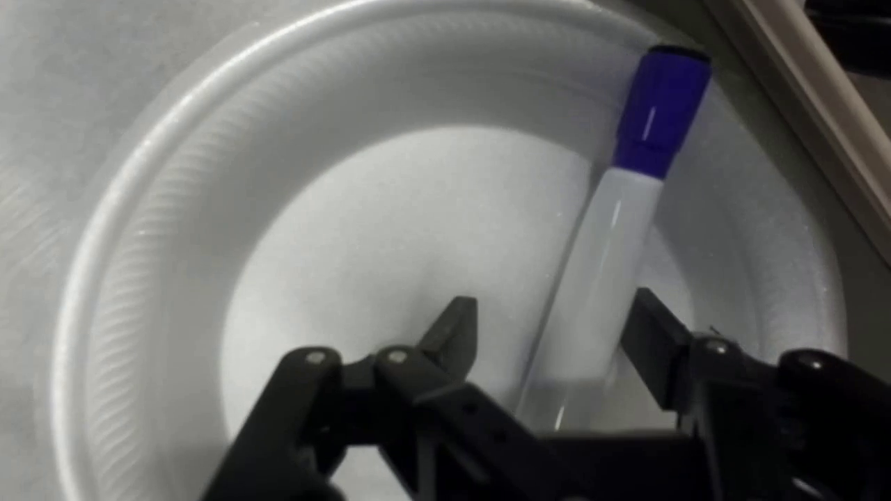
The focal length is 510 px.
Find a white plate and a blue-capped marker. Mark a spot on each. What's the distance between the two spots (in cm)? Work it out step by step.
White plate: at (353, 178), depth ≈ 15.5 cm
Blue-capped marker: at (564, 383), depth ≈ 15.4 cm
Gap in the image plane ≈ 8.9 cm
Depth gap = 15.5 - 15.4 = 0.1 cm
Total distance = sqrt(gap in the image plane^2 + depth gap^2) = sqrt(8.9^2 + 0.1^2) = 8.9 cm
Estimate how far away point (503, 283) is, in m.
0.163
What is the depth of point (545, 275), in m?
0.165
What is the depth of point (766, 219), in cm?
15.6
